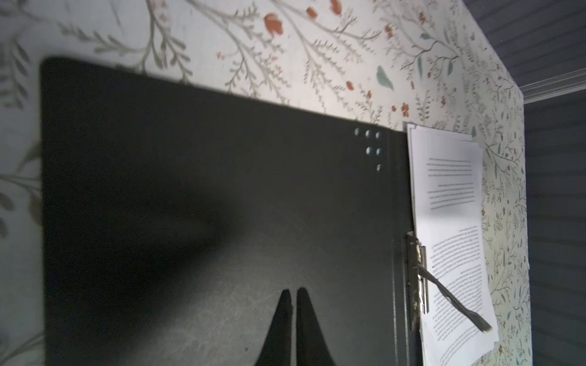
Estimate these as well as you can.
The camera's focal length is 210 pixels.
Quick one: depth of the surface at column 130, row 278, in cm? 9.6 cm
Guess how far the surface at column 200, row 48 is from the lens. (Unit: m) 0.118 m
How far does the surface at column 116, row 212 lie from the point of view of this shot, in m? 0.094 m
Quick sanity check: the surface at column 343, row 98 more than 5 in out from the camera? yes
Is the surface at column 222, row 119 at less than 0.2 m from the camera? yes
